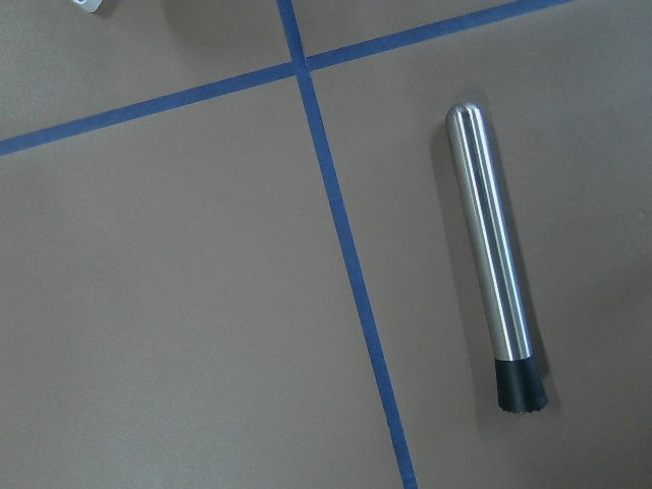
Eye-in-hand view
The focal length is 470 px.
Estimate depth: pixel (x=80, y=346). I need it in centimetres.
34.0 cm
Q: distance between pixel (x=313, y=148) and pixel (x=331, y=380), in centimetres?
16.5 cm
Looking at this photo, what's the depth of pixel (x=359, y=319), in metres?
0.337 m
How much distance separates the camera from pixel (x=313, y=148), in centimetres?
33.0 cm
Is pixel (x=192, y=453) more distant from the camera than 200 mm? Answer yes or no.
Yes
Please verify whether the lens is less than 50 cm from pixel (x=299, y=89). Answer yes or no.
Yes
